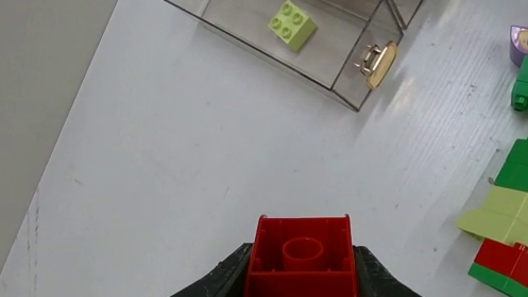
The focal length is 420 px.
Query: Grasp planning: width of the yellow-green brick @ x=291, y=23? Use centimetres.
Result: around 3.6 cm
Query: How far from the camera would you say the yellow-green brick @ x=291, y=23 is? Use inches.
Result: around 15.2 in
